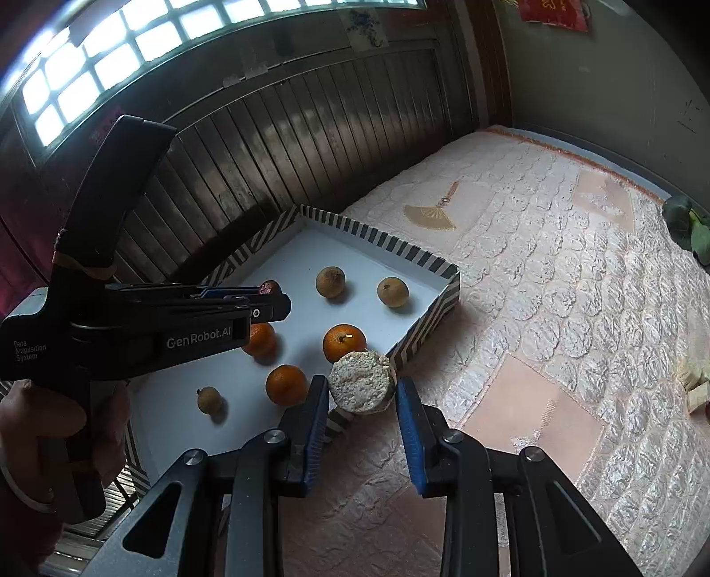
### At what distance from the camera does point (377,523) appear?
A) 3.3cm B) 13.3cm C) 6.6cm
B)

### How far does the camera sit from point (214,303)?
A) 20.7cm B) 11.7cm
B)

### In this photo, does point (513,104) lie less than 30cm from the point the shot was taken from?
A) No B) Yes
A)

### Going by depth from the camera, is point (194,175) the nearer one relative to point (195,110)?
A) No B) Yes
A)

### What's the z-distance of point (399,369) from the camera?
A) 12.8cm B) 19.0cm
B)

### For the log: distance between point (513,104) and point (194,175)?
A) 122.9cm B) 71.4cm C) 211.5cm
B)

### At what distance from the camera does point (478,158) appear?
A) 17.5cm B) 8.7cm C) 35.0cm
C)

